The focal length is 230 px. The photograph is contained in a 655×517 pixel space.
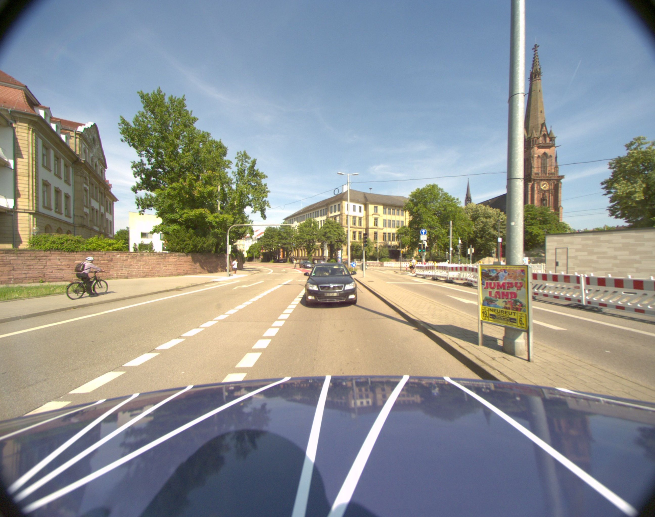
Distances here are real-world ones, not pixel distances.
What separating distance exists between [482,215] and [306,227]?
4801 cm

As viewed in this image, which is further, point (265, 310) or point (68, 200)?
point (68, 200)

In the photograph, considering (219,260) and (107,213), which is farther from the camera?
(107,213)

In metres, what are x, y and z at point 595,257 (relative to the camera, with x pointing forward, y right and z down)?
(10.93, 12.67, -0.16)

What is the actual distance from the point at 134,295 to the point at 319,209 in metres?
71.2

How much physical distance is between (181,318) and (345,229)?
56246mm

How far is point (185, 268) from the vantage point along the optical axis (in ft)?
77.1

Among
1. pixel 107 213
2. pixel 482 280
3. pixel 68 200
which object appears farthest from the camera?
pixel 107 213

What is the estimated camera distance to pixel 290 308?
805 cm

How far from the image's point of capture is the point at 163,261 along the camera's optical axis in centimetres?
2144

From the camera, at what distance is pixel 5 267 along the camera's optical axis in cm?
1408

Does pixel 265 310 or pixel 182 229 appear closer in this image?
pixel 265 310

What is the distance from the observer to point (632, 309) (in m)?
7.54

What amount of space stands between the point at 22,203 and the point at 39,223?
6.88 feet

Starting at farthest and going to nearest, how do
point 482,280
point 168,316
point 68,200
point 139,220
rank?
point 139,220 → point 68,200 → point 168,316 → point 482,280

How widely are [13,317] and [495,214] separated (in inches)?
2800

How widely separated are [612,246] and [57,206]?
47.9m

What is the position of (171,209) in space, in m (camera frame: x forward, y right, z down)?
(24.41, -16.65, -5.50)

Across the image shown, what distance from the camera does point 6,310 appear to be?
25.6 feet

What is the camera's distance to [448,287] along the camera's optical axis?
13750mm

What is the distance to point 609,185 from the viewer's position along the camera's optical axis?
37.9 meters

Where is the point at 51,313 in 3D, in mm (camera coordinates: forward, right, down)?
(7615, -9177, 1742)

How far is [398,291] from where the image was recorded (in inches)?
408
